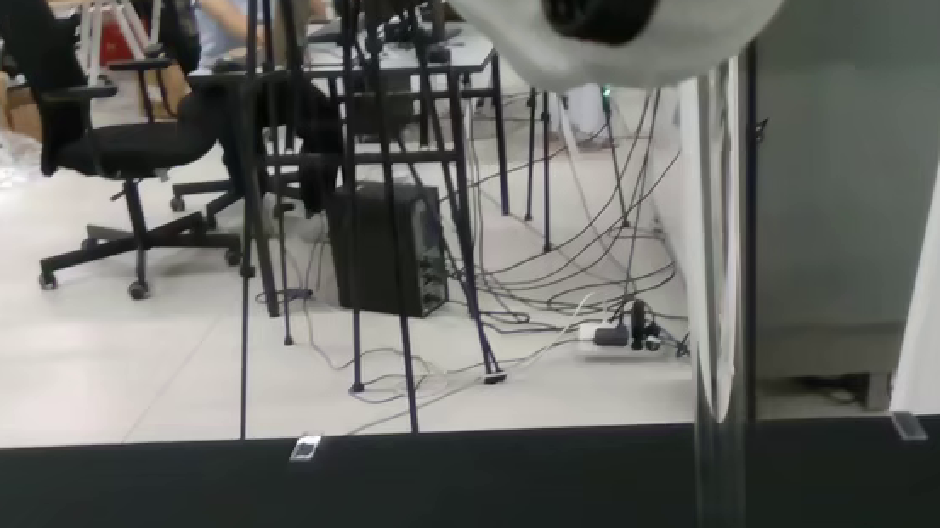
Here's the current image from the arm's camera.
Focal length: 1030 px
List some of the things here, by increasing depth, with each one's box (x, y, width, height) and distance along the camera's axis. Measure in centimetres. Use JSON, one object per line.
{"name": "white power strip", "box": [576, 323, 95, 39], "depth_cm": 285.8}
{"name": "black computer tower", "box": [328, 182, 121, 135], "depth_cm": 305.3}

